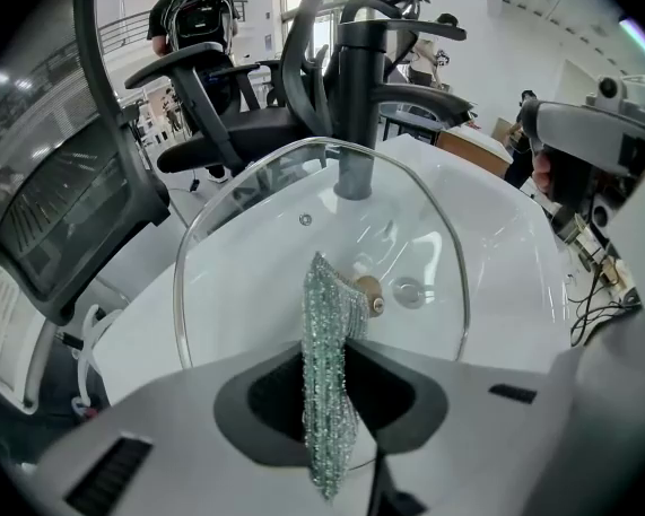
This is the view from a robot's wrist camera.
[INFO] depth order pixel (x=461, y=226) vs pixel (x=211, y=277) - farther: pixel (x=461, y=226)
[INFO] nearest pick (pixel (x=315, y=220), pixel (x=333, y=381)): pixel (x=333, y=381)
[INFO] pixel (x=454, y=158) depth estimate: 31.2 cm
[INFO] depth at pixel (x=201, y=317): 11.5 cm
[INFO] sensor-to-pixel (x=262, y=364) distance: 7.1 cm
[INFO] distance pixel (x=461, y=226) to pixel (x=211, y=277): 44.7 cm
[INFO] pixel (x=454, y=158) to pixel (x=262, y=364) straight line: 50.9 cm
